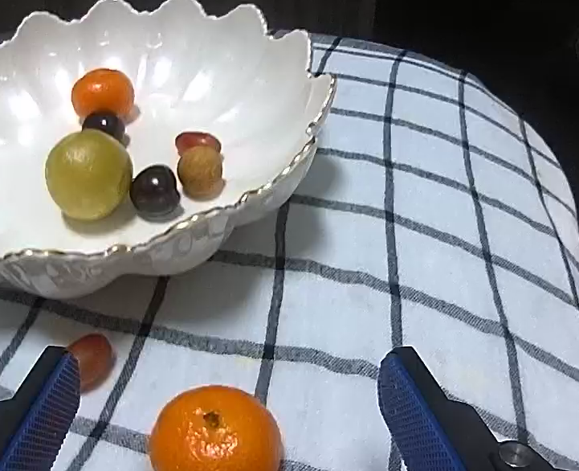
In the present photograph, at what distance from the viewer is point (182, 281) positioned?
0.794 feet

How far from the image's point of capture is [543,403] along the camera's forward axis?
0.623 ft

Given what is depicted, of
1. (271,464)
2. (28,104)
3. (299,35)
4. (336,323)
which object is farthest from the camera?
(28,104)

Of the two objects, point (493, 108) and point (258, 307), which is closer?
point (258, 307)

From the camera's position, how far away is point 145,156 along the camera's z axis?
0.305 metres

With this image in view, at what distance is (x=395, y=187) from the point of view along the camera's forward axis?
0.983 ft

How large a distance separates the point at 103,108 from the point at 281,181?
170 mm

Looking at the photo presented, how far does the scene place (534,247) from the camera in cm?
26.3

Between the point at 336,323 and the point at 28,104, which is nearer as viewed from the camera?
the point at 336,323

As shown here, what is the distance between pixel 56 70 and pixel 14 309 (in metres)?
0.211

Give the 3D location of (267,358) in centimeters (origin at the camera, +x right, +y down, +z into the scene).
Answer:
(-0.9, 5.4, 21.2)

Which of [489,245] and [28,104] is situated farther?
[28,104]

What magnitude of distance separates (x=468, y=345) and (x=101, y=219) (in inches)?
7.90

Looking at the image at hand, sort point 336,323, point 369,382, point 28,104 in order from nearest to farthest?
point 369,382 < point 336,323 < point 28,104

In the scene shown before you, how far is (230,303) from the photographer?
9.19 inches

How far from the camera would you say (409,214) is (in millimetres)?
282

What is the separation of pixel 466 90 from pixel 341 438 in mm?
317

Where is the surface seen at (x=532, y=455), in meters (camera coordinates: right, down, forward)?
(0.045, 0.040, 0.077)

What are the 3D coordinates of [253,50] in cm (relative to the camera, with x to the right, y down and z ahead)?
(-2.3, -12.8, 32.5)

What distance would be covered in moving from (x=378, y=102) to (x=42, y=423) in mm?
341

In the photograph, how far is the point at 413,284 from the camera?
24.4cm

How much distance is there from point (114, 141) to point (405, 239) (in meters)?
0.165

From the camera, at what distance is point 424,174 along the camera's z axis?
0.310 meters
